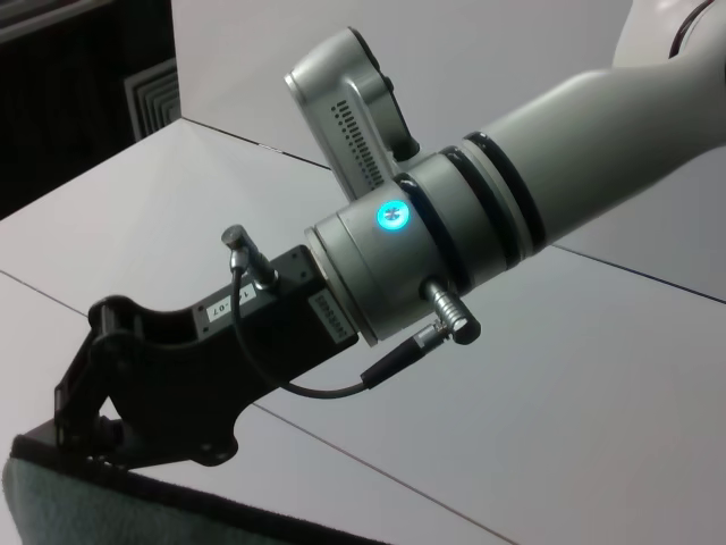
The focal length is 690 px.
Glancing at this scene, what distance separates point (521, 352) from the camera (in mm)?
663

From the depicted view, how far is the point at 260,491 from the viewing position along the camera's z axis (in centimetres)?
56.3

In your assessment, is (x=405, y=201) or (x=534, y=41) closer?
(x=405, y=201)

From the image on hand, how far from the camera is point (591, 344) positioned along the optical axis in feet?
2.188

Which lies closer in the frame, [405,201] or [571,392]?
[405,201]

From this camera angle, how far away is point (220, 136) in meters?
0.992

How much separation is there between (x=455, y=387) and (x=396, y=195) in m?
0.379

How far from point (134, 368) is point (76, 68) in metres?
2.152

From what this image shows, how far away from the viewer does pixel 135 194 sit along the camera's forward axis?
885 millimetres

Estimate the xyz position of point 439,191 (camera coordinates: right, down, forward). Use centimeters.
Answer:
(3.5, -3.5, 28.5)

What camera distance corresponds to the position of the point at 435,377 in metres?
0.645

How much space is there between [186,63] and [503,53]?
47.7 centimetres

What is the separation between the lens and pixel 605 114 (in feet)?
0.898

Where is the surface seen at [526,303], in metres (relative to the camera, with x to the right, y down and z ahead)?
(0.176, 0.028, 0.712)

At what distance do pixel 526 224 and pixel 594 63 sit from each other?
1.480 feet

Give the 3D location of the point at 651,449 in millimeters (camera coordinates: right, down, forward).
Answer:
(245, 143, 578)

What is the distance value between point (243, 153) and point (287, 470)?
513 mm

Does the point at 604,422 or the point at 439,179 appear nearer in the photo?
the point at 439,179

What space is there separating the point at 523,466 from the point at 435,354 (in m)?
0.138

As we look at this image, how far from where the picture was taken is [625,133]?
0.272 m

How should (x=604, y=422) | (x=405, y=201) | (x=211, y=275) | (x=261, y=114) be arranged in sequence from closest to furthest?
(x=405, y=201) → (x=604, y=422) → (x=211, y=275) → (x=261, y=114)

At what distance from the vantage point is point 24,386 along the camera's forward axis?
0.645 meters

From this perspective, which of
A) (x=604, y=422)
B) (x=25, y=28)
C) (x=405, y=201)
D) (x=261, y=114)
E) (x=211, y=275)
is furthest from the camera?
(x=25, y=28)
